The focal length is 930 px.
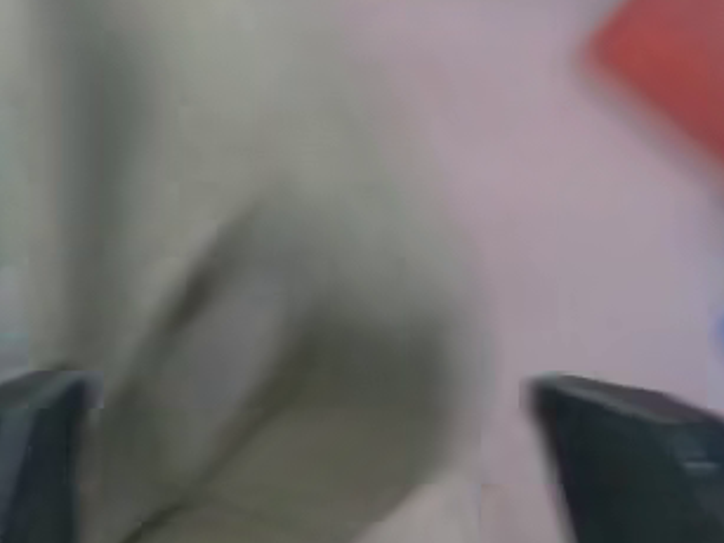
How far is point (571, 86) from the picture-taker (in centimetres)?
49.1

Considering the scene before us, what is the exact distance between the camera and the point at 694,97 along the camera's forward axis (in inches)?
19.01

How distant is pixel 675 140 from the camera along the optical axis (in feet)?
1.633

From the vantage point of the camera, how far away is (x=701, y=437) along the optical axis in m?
0.083

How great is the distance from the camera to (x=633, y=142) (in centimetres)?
48.6

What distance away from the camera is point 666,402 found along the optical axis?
0.306ft
